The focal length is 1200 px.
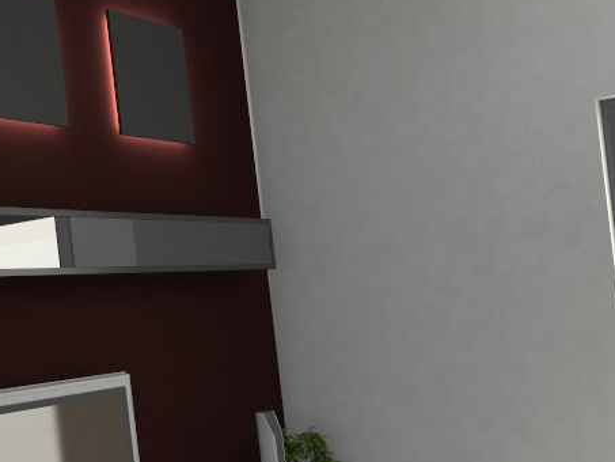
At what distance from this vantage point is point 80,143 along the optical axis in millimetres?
6328

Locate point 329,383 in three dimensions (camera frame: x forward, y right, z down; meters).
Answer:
(7.54, 0.14, 0.96)

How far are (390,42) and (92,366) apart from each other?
8.88ft

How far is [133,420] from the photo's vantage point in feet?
19.9

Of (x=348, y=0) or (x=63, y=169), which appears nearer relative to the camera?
(x=63, y=169)

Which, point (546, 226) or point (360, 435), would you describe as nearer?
point (546, 226)

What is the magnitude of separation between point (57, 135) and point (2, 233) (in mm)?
1002

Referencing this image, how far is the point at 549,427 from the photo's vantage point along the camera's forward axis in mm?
6834

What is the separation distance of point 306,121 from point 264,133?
12.3 inches

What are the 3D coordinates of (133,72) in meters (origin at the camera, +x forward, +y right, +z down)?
(6.72, -0.94, -0.86)

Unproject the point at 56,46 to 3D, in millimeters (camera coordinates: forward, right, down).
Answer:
(6189, -1248, -913)

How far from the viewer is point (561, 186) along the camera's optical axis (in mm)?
6823

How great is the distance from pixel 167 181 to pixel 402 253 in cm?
147

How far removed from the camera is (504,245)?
6.99m

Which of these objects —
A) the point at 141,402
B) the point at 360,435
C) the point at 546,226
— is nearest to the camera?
the point at 141,402

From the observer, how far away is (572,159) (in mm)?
6797

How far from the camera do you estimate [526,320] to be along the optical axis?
22.7 ft

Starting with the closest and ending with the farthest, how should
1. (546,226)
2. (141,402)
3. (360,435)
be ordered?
(141,402) < (546,226) < (360,435)

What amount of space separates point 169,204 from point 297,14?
160 centimetres

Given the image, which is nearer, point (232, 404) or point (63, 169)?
point (63, 169)

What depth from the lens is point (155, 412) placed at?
21.4 ft

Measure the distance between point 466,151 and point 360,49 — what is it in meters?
0.95

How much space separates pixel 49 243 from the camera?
556 centimetres
